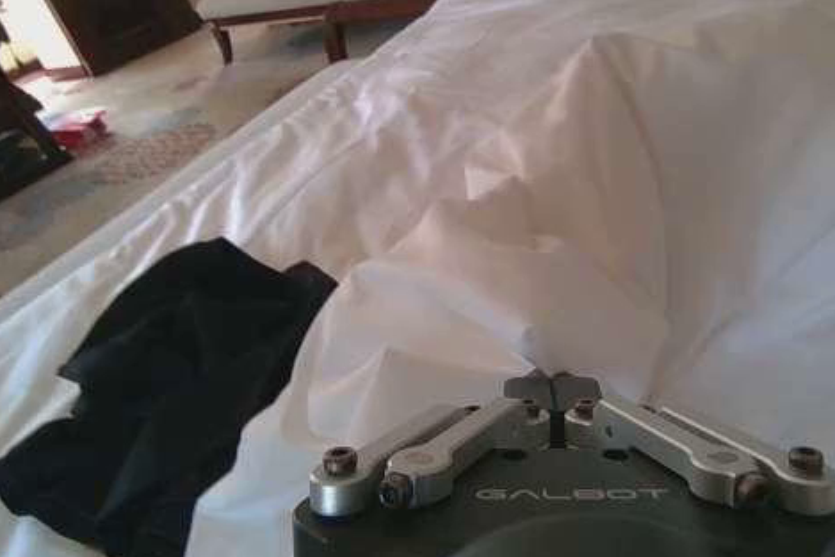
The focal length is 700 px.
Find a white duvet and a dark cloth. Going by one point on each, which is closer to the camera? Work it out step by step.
White duvet: at (764, 180), depth ≈ 40.5 cm
Dark cloth: at (191, 349), depth ≈ 58.1 cm
Depths: 40.5 < 58.1
Answer: white duvet
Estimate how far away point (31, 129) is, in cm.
330.5
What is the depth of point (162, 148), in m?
3.114
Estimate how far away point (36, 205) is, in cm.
290.1
